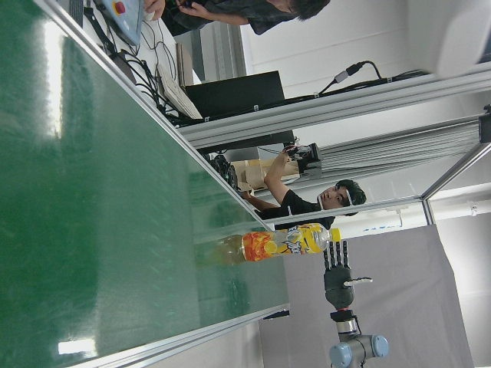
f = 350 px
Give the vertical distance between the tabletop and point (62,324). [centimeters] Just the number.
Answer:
0.0
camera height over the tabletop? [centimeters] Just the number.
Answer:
16.8
